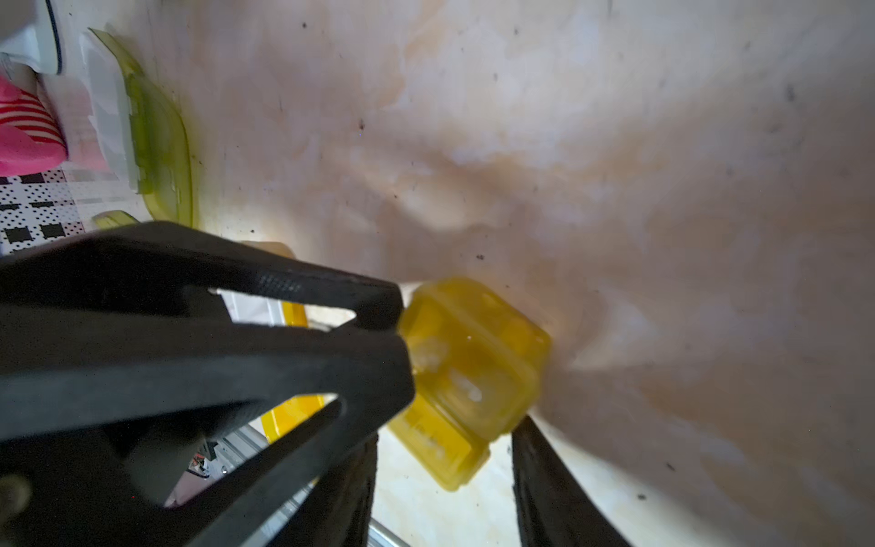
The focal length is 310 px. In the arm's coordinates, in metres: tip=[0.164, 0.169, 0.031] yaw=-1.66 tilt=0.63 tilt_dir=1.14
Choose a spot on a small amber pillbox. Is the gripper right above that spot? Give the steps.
Small amber pillbox: pixel (468, 364)
Where the gripper would land: (442, 442)
Offset right in the picture ≈ 0.007 m
Offset up in the picture ≈ 0.027 m
Picture right, in the arm's axes = (cos(yaw), sin(yaw)) = (cos(-1.66), sin(-1.66)) = (-0.089, -0.996)
Picture up, in the arm's axes = (-sin(yaw), cos(yaw)) = (0.996, -0.089)
Move = offset right × picture right + offset up × picture up = 0.007 × (-0.089, -0.996) + 0.027 × (0.996, -0.089) = (0.026, -0.009) m
Target = tip + move = (0.164, 0.169) + (0.026, -0.009) = (0.190, 0.160) m
Length of the move = √(0.026² + (-0.009)²) = 0.028 m
Lined up (within 0.02 m)? 0.028 ≥ 0.02, so no
